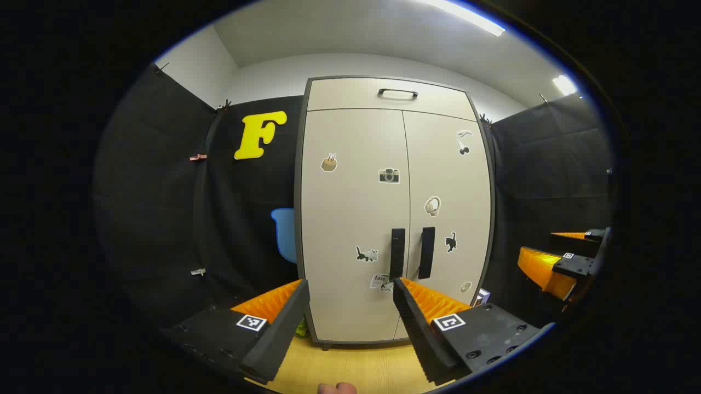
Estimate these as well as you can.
Next, the distance between the cabinet at (394, 208) and the dark bar handle at (398, 91). Answer: The distance separating the cabinet at (394, 208) and the dark bar handle at (398, 91) is roughly 15.1 inches.
Next, the distance between the spot at pixel (260, 271) and the spot at pixel (216, 171). Answer: The distance separating the spot at pixel (260, 271) and the spot at pixel (216, 171) is roughly 26.1 inches.
Next, the distance between the spot at pixel (297, 245) and the spot at pixel (258, 243). Answer: The distance separating the spot at pixel (297, 245) and the spot at pixel (258, 243) is roughly 20.1 inches.
Next, the distance between the spot at pixel (282, 236) and the spot at pixel (206, 252). Answer: The distance separating the spot at pixel (282, 236) and the spot at pixel (206, 252) is roughly 20.1 inches.
What is the distance between the camera and the dark bar handle at (398, 91)? Answer: From the viewpoint of this photo, the dark bar handle at (398, 91) is 15.9 inches away.
does the cabinet at (394, 208) sit further than 23 inches away from the lens Answer: No.
